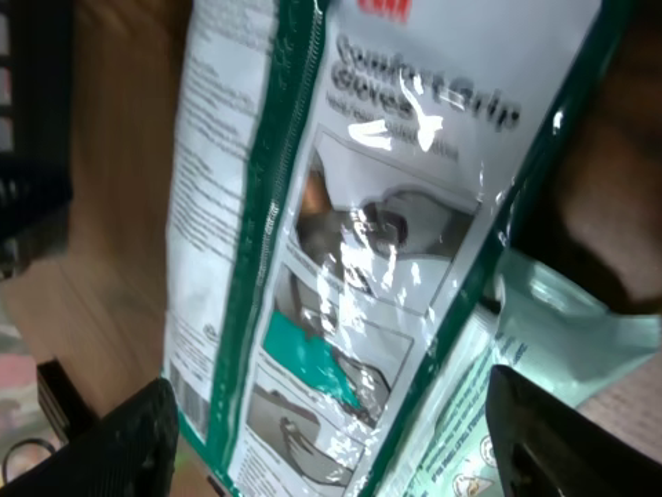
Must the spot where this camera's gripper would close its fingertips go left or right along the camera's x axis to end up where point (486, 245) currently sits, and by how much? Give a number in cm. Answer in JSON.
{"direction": "right", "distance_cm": 4.1}

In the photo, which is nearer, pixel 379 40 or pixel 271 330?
pixel 379 40

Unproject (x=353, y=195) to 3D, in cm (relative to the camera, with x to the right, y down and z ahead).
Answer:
(0.6, -1.5, 12.7)

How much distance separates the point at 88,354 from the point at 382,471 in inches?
15.36

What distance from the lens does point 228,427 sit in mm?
207

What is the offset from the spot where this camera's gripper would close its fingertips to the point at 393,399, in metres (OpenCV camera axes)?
(0.022, 0.013, 0.047)

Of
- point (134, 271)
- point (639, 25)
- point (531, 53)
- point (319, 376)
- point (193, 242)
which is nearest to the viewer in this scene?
point (531, 53)

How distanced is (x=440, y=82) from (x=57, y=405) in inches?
21.73

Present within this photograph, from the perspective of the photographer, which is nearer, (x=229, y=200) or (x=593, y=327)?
(x=593, y=327)

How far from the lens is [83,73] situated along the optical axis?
0.34 meters

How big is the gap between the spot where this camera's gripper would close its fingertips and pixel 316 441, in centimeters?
8.1

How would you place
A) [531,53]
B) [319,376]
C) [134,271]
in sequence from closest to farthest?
1. [531,53]
2. [319,376]
3. [134,271]

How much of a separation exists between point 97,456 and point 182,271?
0.462ft

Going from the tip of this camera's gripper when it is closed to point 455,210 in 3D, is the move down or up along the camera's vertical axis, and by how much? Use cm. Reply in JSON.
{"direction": "up", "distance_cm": 4.4}

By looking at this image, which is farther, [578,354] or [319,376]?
[319,376]

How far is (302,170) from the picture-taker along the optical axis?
0.443ft

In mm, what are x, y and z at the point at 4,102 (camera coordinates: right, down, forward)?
(-243, -108, 324)

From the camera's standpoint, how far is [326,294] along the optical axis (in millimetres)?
142

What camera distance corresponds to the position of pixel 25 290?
22.50 inches

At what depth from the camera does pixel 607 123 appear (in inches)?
4.78

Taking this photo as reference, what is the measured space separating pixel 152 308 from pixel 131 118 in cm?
13.5

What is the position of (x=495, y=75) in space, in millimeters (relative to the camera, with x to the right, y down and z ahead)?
(36, -38, 97)

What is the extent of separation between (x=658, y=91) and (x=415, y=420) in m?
0.11

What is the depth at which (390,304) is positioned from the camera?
5.14 inches

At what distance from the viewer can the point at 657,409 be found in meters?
0.12

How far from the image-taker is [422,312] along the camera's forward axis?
0.418 ft
